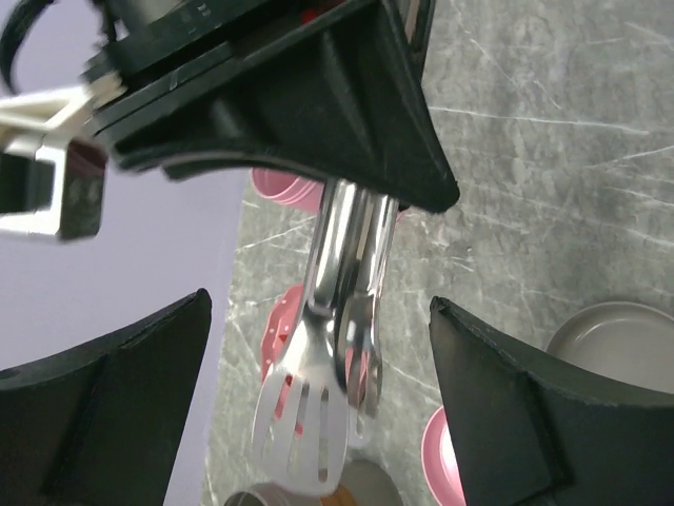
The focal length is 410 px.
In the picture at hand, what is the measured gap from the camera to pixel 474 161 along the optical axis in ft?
1.434

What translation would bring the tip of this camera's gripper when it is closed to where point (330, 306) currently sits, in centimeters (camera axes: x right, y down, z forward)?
(0.4, 0.2, 1.2)

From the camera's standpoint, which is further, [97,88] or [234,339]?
[234,339]

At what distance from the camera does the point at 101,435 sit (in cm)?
8.2

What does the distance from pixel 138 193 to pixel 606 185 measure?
23.93 inches

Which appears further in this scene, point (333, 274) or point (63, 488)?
point (333, 274)

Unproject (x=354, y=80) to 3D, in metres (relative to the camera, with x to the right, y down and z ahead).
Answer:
(0.006, -0.059, 0.139)

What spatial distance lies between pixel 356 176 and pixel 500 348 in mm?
79

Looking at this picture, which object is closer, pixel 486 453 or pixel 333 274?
pixel 486 453

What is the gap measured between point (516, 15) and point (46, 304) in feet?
2.207

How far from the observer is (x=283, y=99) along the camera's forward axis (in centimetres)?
13.8

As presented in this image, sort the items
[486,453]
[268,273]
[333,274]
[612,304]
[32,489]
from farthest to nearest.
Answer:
[268,273]
[612,304]
[333,274]
[486,453]
[32,489]

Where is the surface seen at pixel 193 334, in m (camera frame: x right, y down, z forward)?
(-0.046, 0.026, 0.133)

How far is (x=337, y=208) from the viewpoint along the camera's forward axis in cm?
15.9

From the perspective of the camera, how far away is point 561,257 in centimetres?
35.9

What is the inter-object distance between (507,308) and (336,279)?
0.911ft

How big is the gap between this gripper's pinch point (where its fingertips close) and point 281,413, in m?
0.055

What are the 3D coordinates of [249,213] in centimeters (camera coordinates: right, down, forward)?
(-15.3, -7.4, 72.9)

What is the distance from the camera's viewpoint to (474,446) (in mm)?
102

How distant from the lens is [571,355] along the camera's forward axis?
13.18 inches

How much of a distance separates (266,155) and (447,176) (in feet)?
0.224

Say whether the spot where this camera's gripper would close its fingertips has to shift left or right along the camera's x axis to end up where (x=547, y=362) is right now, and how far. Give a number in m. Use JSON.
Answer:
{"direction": "right", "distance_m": 0.051}

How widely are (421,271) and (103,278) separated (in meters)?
0.455

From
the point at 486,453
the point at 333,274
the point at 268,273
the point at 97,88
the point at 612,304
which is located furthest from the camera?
the point at 268,273

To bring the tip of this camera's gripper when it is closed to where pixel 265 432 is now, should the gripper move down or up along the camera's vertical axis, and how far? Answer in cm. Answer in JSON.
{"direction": "down", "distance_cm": 5.7}

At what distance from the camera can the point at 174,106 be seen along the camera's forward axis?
4.76 inches

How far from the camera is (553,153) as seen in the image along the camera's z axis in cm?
38.1
